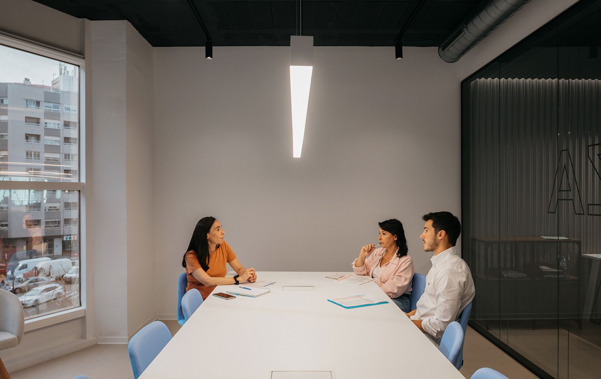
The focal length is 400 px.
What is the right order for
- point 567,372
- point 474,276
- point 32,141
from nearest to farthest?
point 567,372, point 32,141, point 474,276

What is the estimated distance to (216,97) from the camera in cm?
505

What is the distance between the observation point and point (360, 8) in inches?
159

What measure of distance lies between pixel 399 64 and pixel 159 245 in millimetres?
3818

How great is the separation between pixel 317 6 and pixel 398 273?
2703 millimetres

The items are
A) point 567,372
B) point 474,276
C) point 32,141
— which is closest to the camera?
point 567,372

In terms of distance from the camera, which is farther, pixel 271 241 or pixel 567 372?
pixel 271 241

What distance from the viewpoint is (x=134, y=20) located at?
427 centimetres

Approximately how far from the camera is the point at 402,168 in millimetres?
5020

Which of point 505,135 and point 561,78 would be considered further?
point 505,135

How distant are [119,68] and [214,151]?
1.42 meters

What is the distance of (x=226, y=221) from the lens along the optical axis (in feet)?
16.5

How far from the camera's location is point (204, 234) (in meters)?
3.49

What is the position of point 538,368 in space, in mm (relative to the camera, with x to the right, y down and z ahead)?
(2049, 1536, 3414)

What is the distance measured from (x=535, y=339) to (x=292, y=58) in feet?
10.4

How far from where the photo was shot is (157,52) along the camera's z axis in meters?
5.07

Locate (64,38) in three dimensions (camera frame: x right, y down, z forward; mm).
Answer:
(-2372, -1515, 3986)

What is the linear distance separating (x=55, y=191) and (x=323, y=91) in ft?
10.5

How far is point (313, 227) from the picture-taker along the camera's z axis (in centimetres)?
502

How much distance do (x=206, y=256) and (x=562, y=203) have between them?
2961mm

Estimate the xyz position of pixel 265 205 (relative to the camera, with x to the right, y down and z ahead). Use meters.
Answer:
(-0.44, 0.20, 5.02)

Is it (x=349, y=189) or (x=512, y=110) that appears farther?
(x=349, y=189)

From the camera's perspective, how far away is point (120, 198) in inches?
165
